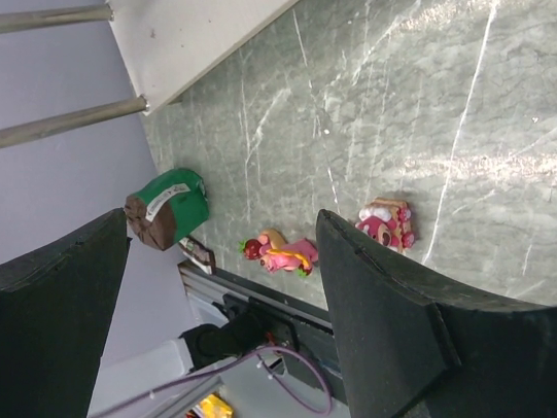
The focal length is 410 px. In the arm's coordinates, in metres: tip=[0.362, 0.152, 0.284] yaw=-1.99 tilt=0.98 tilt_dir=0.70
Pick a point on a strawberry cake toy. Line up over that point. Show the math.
Strawberry cake toy: pixel (384, 221)
Where the gripper would land: (529, 86)
Offset right in the image ≈ -0.071 m
Offset up in the image ≈ -0.146 m
Image right, in the arm's axes = (cos(yaw), sin(yaw)) = (cos(-1.99), sin(-1.99)) = (-0.407, -0.913)
Image up, in the arm's axes = (-sin(yaw), cos(yaw)) = (0.913, -0.407)
Move = offset right × image right + offset up × image up = -0.071 × (-0.407, -0.913) + (-0.146) × (0.913, -0.407) = (-0.104, 0.124) m
Target = tip + move = (0.362, 0.152) + (-0.104, 0.124) = (0.258, 0.276) m
Length of the move = √((-0.104)² + 0.124²) = 0.162 m
Lined up before the move (within 0.02 m)? 0.162 ≥ 0.02, so no
